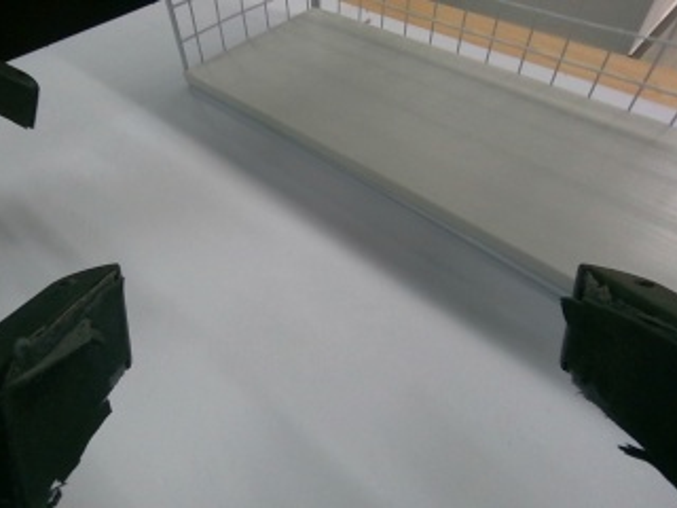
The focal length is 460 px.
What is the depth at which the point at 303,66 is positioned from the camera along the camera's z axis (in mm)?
359

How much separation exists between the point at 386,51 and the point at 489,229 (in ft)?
0.65

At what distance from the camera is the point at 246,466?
0.603 ft

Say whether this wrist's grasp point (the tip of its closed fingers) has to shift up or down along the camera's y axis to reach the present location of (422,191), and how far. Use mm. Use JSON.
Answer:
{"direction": "up", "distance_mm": 44}

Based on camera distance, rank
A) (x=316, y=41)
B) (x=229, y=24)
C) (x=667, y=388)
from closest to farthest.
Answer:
(x=667, y=388), (x=316, y=41), (x=229, y=24)

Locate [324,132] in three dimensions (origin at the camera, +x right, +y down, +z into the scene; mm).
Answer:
(-10, -80, 304)

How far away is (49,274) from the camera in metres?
0.25

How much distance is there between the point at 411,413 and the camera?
0.20 metres

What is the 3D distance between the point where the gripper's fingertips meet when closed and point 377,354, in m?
0.11

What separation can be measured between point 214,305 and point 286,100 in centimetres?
16.8

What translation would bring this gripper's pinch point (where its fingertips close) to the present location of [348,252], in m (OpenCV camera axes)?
(0.005, -0.009, 0.144)

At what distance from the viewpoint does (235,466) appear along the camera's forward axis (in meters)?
0.18

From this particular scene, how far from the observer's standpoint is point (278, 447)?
18.9 cm

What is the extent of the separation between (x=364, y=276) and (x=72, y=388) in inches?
7.37

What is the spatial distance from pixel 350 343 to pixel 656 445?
152mm

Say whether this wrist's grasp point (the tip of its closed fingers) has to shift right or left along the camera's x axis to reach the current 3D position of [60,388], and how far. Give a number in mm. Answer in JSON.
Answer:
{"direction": "left", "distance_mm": 41}

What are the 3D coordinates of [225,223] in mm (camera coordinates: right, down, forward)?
(-68, -18, 271)

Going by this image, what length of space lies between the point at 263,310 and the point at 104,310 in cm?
15.6

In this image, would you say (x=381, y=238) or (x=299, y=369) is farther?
(x=381, y=238)

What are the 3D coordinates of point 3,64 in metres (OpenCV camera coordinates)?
(-0.150, -0.085, 0.194)

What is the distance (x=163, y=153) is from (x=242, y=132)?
58 millimetres

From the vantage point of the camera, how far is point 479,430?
194mm

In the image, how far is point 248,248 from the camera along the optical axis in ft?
0.85

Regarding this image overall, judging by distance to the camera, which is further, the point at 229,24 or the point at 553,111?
the point at 229,24

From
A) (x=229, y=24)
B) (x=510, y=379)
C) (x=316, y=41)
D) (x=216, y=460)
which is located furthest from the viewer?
(x=229, y=24)

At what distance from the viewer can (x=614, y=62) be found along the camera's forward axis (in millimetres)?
385

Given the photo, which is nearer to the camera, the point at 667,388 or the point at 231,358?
the point at 667,388
